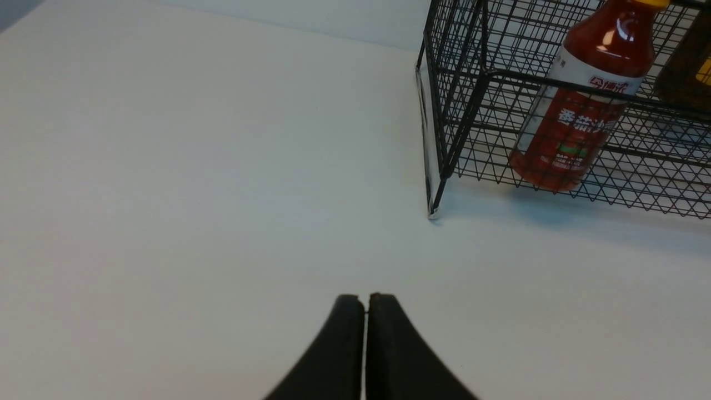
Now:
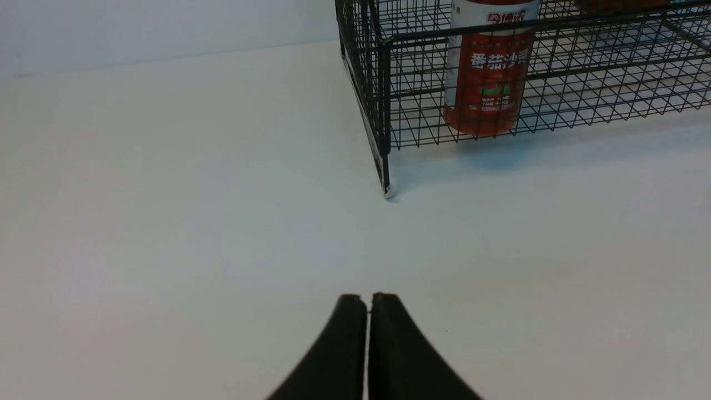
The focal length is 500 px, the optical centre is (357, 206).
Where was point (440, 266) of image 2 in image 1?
[468, 302]
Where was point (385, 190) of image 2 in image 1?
[432, 211]
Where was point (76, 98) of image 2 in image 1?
[155, 32]
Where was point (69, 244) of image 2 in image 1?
[118, 170]
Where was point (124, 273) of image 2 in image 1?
[164, 214]
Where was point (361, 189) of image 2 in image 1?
[408, 203]
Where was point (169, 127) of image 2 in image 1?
[237, 87]
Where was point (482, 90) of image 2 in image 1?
[559, 145]
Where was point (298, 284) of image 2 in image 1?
[327, 277]
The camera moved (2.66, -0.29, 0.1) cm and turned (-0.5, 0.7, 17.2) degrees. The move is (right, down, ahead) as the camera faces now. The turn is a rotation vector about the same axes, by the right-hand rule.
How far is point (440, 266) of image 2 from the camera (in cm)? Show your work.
Same point in image 1: (468, 302)
Lens distortion: small
With the camera's turn undone = (468, 302) rotated by (0.5, -0.7, -17.2) degrees = (484, 261)
Parallax in x = 484 - 440 = 44 px
Pixels from centre = 484 - 357 = 127 px
Depth = (focal length × move right - pixels from centre × move ahead) / parallax = (500 × 2.66 - 127 × 0.1) / 44 = (1330 - 12.7) / 44 = 1317.3 / 44 = 29.9 cm
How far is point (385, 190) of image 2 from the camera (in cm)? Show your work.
Same point in image 1: (432, 211)
Lens distortion: small
With the camera's turn undone = (432, 211) rotated by (0.5, -0.7, -17.2) degrees = (423, 185)
Parallax in x = 423 - 385 = 38 px
Pixels from centre = 423 - 357 = 66 px
Depth = (focal length × move right - pixels from centre × move ahead) / parallax = (500 × 2.66 - 66 × 0.1) / 38 = (1330 - 6.6) / 38 = 1323.4 / 38 = 34.8 cm
